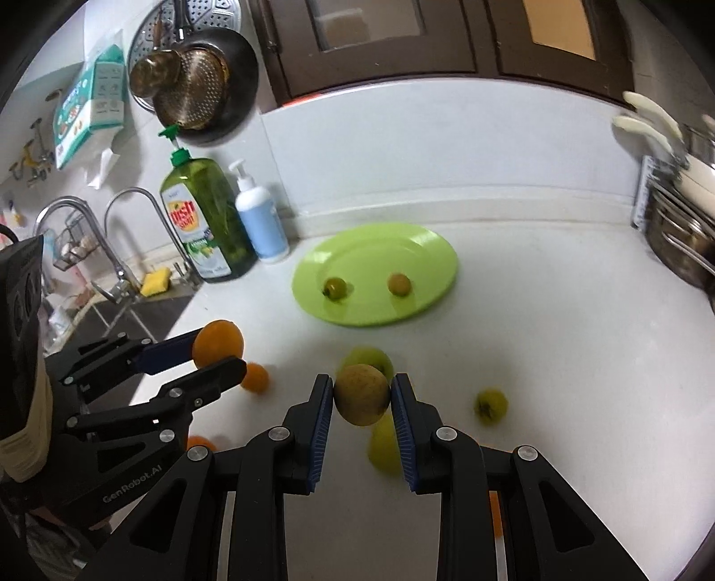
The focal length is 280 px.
- What is the true 3D distance from point 392,173 to the small brownish-yellow fruit at pixel 362,393? Report lengths in m. Return JSON.
- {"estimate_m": 0.404}
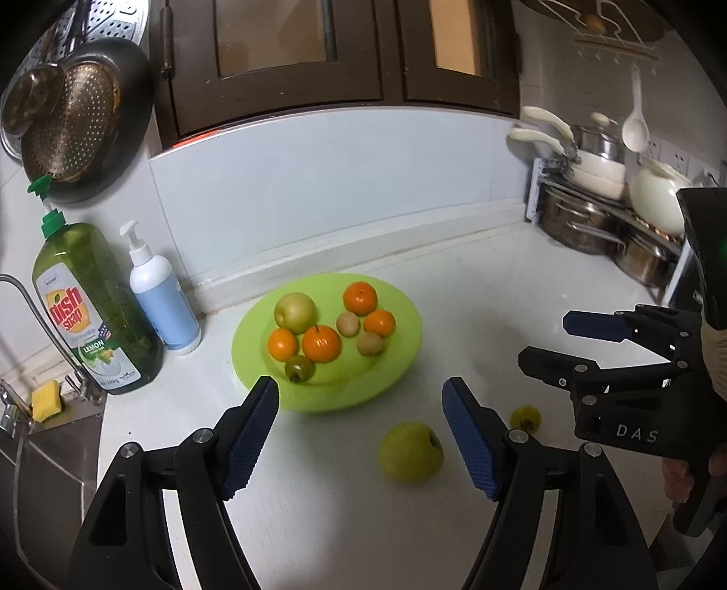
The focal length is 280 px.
- What is the true 3D distance from the round lime-green plastic plate at pixel 391,381 to point 199,287? Report lengths in m. Return JSON.
- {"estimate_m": 0.311}
